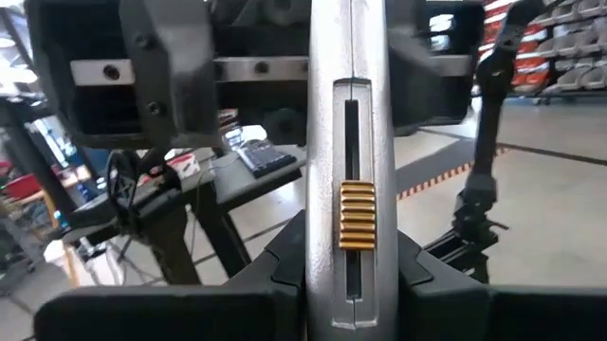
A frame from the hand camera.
**distance camera pixel (387,209)
Roughly is fine.**
about 6 centimeters

**distance camera the ribbed gold slider at (358,217)
Roughly is fine.**
about 6 centimeters

**distance camera pixel (125,204)
Roughly is fine.**
about 40 centimeters

**distance camera pixel (118,22)
Roughly is fine.**
about 13 centimeters

**distance camera pixel (346,242)
Roughly is fine.**
about 6 centimeters

**distance camera pixel (287,272)
Roughly is fine.**
about 6 centimeters

**I'd like the distance from the camera to pixel (212,224). Roughly is fine.**
about 100 centimeters

